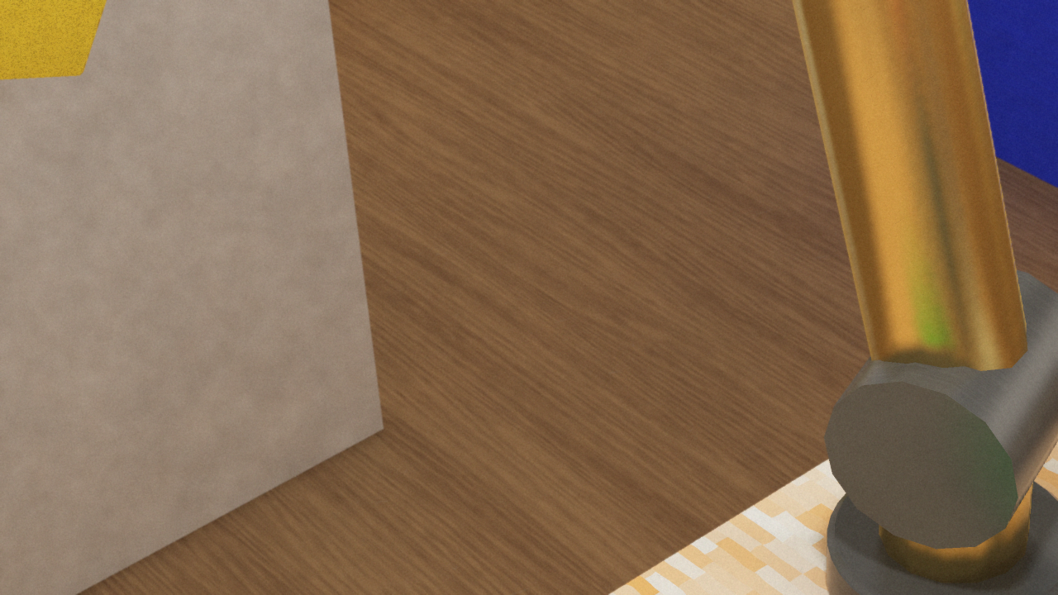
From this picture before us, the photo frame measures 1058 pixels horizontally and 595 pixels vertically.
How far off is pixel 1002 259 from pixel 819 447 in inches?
63.77

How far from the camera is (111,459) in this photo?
2520 millimetres

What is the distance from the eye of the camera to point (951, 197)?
1065 millimetres

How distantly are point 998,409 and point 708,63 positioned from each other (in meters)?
2.360

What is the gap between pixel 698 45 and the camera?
3.469 m

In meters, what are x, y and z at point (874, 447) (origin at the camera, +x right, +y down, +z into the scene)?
(0.168, 0.073, 1.133)

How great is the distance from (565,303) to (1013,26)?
690mm

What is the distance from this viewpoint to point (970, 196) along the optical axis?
3.510 feet

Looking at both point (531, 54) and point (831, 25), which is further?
point (531, 54)

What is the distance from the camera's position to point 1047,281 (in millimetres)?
2935

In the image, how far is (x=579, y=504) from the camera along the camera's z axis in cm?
264.7

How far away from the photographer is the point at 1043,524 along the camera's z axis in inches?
47.77

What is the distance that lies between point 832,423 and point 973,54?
198 millimetres

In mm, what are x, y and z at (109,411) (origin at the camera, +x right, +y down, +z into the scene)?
(-447, 121, 2489)

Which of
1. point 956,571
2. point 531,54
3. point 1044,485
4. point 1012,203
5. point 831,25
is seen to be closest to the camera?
point 831,25

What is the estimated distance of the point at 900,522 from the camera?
1151 mm

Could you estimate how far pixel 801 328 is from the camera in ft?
9.476

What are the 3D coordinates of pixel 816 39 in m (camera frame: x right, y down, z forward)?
(0.128, -0.116, 1.044)

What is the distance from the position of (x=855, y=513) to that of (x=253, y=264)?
1.391 m

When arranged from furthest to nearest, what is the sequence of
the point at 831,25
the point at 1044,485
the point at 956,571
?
the point at 1044,485, the point at 956,571, the point at 831,25

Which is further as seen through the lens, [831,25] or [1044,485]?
[1044,485]

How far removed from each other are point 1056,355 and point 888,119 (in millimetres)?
175
